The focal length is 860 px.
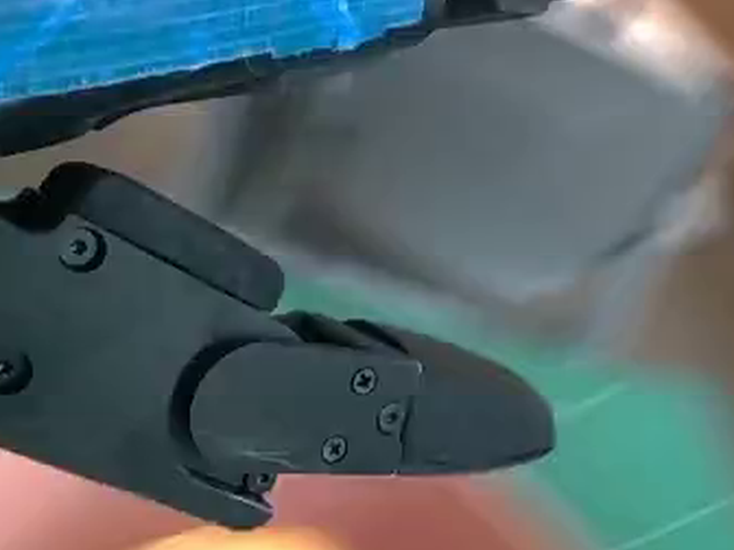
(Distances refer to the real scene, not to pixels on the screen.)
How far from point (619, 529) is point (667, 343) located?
1.651m

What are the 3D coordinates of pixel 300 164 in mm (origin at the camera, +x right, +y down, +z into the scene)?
(-89, -151, 1165)

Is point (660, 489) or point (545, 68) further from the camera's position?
point (545, 68)

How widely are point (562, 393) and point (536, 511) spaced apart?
0.106 meters

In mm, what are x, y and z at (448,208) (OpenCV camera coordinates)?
(105, -86, 1089)

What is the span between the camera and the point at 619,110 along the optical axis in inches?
37.11

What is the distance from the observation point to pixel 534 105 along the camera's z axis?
0.976 metres

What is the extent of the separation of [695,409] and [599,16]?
0.641 metres

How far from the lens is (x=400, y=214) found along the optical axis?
112.2 cm

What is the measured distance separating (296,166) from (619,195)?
43.9 centimetres

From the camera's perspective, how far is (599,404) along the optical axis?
1.663ft

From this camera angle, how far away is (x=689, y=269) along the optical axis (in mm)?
2360

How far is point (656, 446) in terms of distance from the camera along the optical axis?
0.493m

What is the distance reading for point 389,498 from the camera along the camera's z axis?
27.7 centimetres

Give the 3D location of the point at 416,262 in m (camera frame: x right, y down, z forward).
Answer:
(0.067, -0.018, 1.159)

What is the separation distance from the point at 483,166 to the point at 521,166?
46mm

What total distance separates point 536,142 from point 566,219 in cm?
11.0

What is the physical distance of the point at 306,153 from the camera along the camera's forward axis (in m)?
1.148

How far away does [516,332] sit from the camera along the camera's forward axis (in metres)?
1.172
